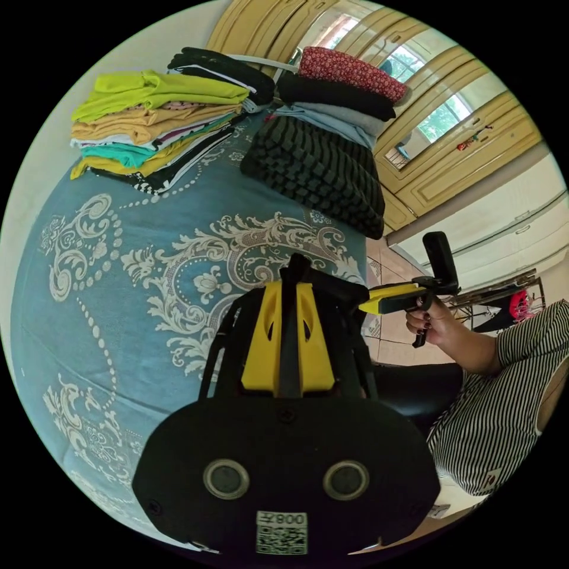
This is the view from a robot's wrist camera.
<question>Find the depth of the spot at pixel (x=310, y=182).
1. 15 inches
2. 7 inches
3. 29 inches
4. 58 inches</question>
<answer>1. 15 inches</answer>
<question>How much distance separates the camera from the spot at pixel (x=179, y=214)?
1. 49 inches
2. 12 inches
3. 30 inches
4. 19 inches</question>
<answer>2. 12 inches</answer>
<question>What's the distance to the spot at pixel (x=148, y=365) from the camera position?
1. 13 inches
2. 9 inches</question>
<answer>2. 9 inches</answer>
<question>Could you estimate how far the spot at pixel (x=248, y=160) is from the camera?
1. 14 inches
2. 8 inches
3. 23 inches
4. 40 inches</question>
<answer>1. 14 inches</answer>
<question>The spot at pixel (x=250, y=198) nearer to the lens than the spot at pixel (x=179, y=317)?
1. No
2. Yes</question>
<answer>1. No</answer>
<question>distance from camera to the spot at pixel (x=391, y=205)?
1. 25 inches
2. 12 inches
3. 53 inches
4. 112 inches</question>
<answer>3. 53 inches</answer>
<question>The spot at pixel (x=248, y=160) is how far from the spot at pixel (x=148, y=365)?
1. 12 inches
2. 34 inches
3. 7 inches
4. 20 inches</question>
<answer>4. 20 inches</answer>
